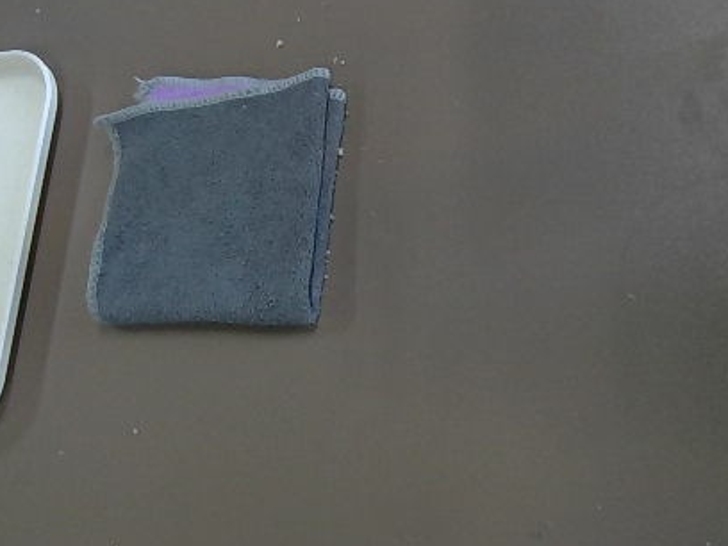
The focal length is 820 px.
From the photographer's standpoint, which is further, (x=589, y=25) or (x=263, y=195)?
(x=263, y=195)

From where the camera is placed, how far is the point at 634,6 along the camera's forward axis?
1.196 ft

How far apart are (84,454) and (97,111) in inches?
7.41

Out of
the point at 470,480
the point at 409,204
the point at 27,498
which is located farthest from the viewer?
the point at 27,498

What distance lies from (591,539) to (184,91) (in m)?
0.294

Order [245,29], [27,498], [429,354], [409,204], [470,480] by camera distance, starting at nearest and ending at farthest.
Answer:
[470,480], [429,354], [409,204], [27,498], [245,29]

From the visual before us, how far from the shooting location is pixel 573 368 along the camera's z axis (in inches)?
13.08

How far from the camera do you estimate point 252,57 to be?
0.437 m

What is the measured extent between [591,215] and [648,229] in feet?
0.080

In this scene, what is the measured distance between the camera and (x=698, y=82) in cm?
34.5

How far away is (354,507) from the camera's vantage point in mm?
351

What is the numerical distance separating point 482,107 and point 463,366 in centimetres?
12.0

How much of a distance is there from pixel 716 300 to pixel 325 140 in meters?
0.191

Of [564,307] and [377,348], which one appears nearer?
[564,307]

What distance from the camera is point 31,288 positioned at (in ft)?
1.482

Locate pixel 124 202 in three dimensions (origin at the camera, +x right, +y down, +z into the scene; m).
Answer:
(-0.123, -0.036, 0.429)

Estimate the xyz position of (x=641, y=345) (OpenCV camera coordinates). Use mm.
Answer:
(111, 29, 325)

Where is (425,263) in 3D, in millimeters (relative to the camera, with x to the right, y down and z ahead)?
(28, -4, 369)

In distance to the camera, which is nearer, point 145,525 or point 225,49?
point 145,525

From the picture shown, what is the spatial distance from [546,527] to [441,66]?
0.214 m

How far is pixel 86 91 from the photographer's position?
18.67 inches

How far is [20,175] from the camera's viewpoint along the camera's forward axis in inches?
18.57

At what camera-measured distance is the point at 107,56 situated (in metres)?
0.475
